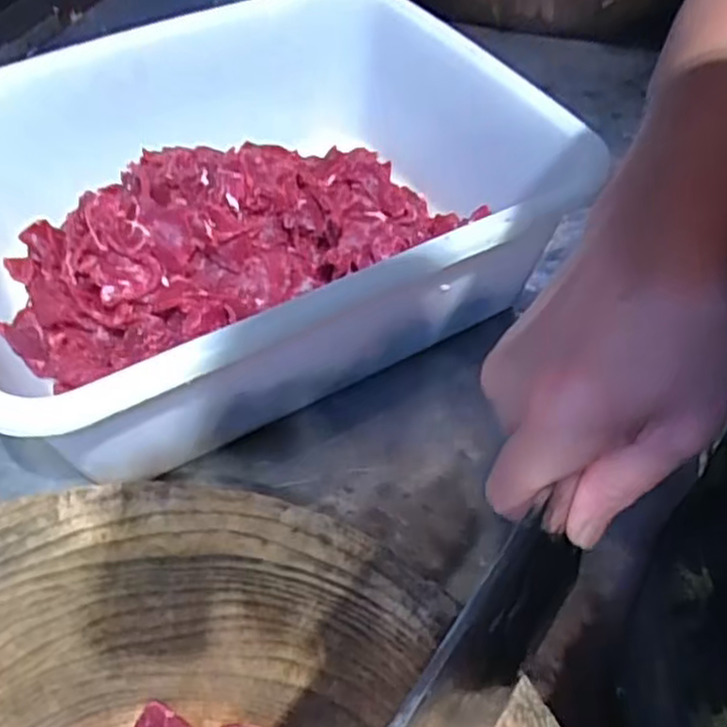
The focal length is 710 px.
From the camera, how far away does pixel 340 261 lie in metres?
0.510

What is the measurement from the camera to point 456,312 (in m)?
0.530

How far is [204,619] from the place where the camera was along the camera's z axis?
0.315 metres

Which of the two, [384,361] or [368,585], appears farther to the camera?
[384,361]

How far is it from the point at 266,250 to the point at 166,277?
0.073m

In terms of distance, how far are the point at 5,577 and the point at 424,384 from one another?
1.054 feet

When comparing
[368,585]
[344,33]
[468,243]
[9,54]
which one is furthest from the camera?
[9,54]

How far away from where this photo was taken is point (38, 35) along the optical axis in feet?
3.718

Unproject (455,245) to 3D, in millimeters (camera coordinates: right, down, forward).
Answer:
(56, -71, 444)

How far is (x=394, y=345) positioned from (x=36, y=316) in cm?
25.7

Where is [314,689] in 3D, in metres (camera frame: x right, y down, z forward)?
(-0.021, 0.140, 0.293)

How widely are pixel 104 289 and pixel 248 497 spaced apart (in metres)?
0.220

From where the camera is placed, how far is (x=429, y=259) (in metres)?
0.435

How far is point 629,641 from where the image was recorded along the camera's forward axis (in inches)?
11.94

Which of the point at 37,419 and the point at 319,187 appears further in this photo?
the point at 319,187

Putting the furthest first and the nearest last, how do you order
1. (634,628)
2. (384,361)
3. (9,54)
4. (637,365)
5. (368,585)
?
(9,54)
(384,361)
(368,585)
(634,628)
(637,365)

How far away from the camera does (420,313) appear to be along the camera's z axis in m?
0.495

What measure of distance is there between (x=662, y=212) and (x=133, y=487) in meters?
0.275

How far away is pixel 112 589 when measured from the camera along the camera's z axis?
12.75 inches

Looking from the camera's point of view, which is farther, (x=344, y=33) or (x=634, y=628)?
(x=344, y=33)

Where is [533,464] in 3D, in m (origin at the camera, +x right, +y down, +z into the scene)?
(0.052, 0.032, 0.217)

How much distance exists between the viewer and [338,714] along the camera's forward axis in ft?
0.938

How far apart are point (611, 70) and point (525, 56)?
0.317ft
